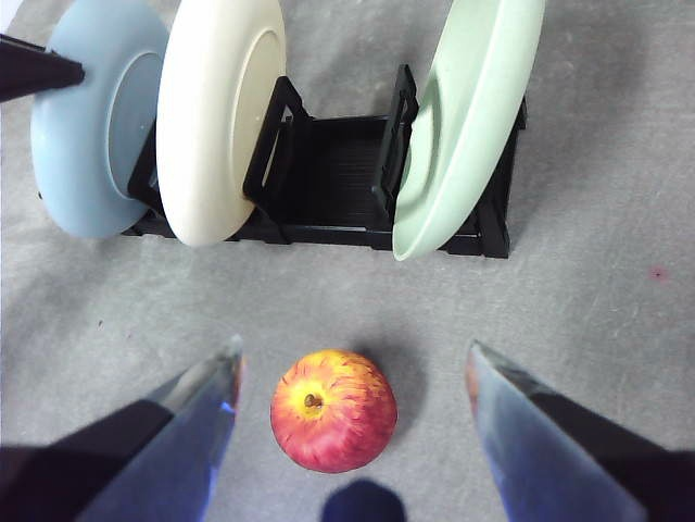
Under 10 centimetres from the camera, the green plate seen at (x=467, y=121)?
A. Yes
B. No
B
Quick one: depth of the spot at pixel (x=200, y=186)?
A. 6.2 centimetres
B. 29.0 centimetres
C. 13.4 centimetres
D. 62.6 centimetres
B
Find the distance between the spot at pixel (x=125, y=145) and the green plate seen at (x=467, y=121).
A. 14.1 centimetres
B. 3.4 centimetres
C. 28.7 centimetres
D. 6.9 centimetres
C
